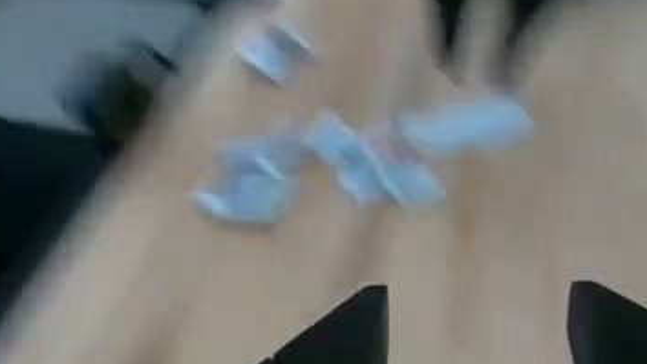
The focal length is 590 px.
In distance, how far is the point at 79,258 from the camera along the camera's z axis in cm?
37.3

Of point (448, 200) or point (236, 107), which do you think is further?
point (236, 107)

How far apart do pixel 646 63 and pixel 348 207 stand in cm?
26.2

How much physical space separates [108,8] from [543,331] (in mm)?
2163

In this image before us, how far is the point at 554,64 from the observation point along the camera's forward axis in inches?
17.27

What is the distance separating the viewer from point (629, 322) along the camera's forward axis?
0.078 m

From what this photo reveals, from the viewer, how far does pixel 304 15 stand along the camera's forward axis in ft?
1.718

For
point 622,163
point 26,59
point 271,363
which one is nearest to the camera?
point 271,363

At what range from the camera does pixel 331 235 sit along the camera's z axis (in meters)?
0.357

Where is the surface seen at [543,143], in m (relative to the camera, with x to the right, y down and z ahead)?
(0.148, -0.026, 0.383)

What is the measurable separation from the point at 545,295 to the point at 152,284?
22.0cm

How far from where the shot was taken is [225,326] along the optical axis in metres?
0.326

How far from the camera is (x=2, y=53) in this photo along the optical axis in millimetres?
2054

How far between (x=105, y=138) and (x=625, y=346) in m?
0.392

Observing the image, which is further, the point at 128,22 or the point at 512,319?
the point at 128,22

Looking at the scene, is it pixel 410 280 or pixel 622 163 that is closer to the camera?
pixel 410 280

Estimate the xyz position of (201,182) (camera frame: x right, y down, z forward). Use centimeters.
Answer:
(-7.6, 0.0, 40.2)

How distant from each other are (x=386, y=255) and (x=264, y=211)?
0.268ft

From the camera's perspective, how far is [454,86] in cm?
43.5

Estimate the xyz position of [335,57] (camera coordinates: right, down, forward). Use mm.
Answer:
(11, -98, 477)

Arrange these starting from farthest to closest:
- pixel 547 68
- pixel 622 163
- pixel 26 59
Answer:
1. pixel 26 59
2. pixel 547 68
3. pixel 622 163

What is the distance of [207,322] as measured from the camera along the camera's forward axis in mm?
329

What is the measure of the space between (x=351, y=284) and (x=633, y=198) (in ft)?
0.594
